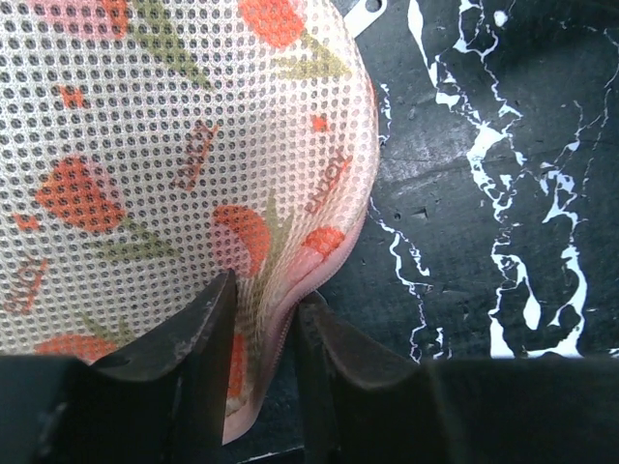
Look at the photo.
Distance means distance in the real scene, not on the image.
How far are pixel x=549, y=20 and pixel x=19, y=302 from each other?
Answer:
19.4 cm.
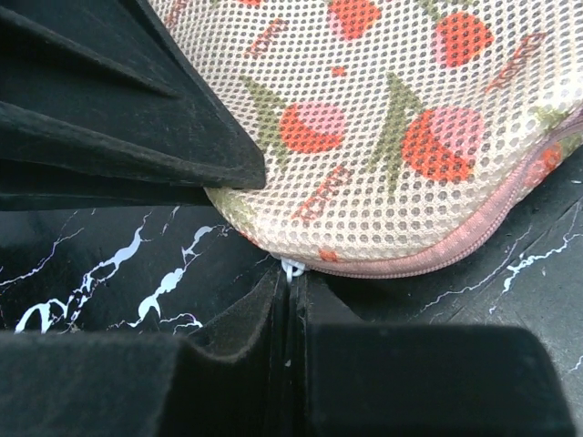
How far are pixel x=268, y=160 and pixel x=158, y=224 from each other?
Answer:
9.2 cm.
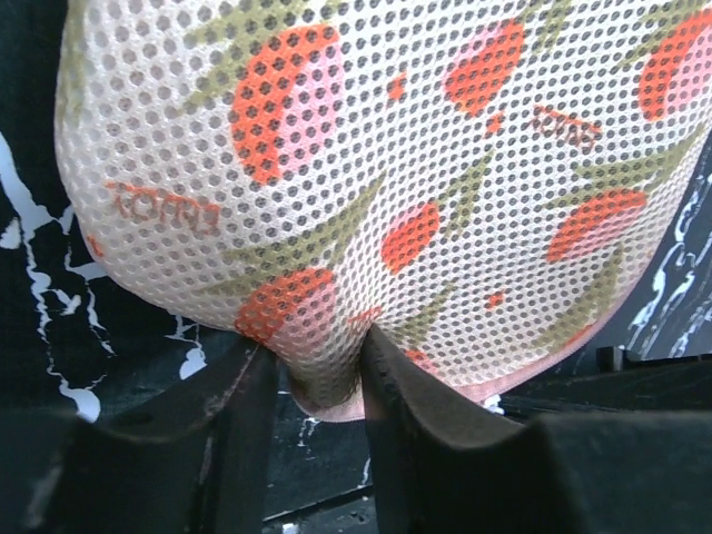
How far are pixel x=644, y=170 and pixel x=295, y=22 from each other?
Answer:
10.7 cm.
